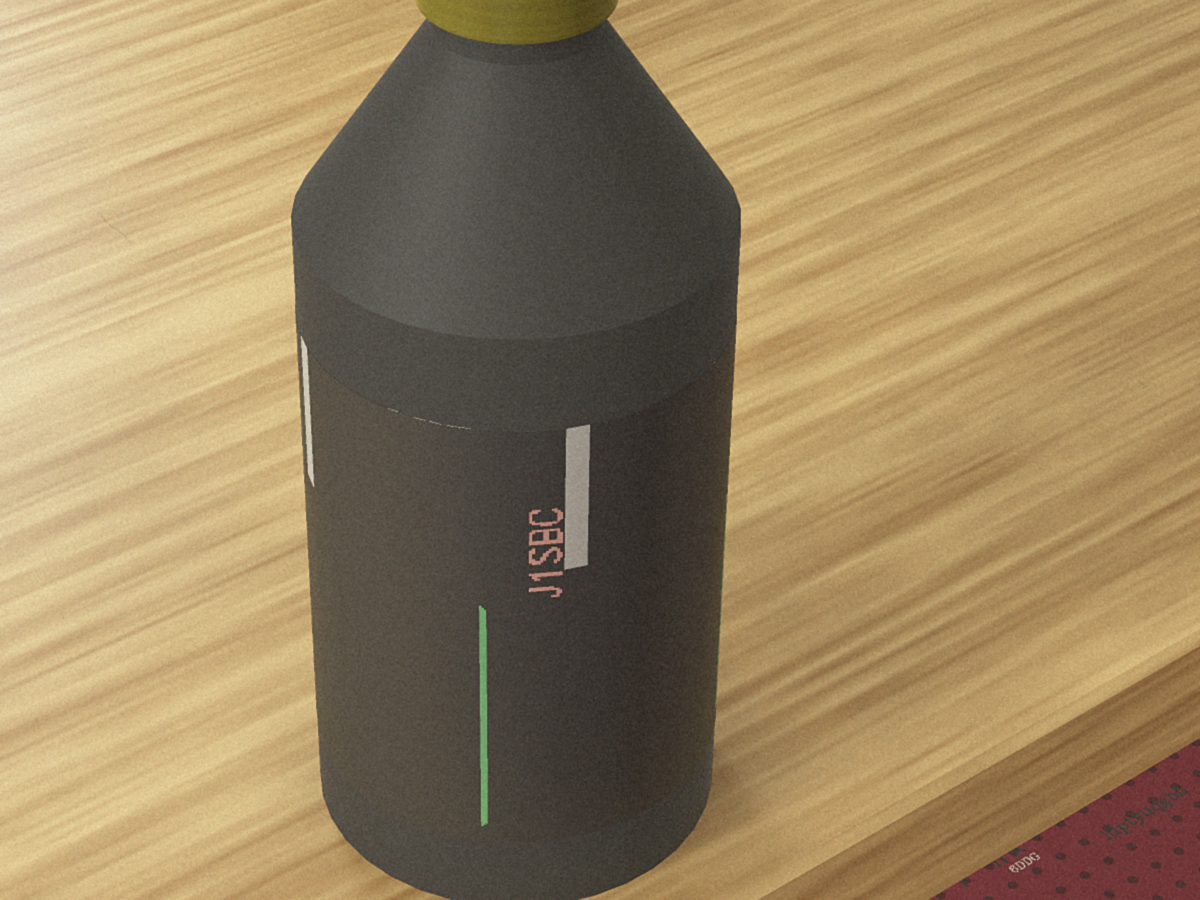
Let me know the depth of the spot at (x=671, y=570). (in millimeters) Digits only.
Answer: 472
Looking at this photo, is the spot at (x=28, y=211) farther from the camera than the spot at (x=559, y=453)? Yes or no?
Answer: yes
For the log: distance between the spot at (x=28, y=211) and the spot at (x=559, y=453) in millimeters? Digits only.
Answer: 265
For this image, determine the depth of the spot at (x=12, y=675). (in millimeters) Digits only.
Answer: 547
